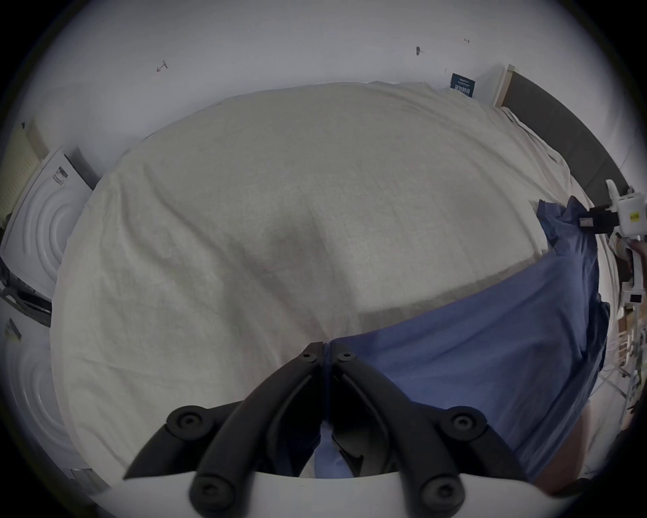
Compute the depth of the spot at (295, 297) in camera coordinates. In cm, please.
15.7

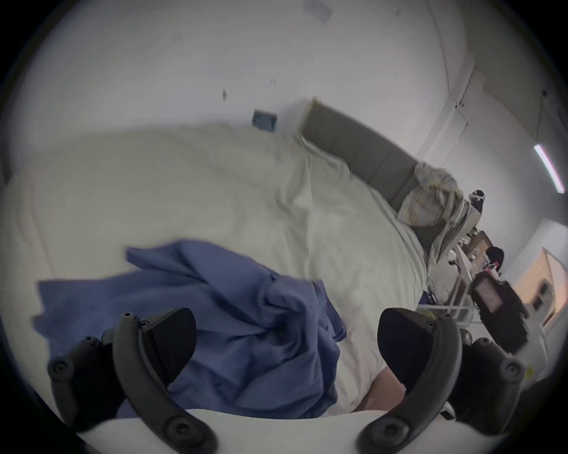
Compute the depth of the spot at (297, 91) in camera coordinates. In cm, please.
88.5

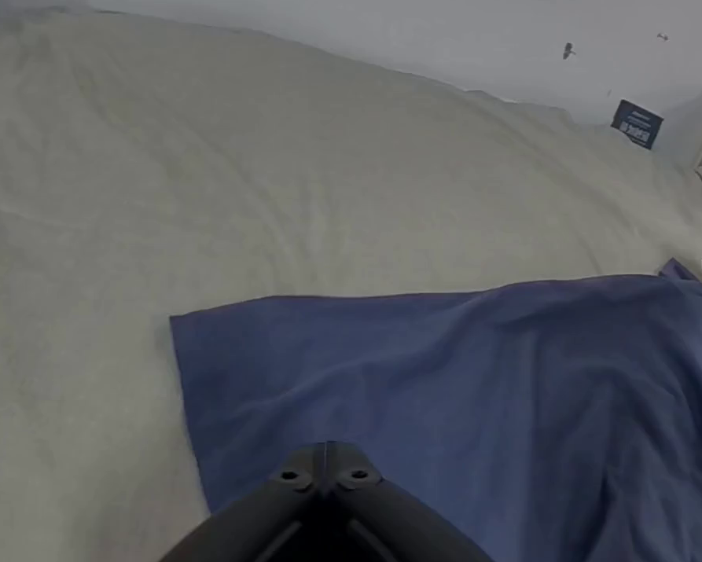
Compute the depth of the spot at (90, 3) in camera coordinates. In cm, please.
84.5

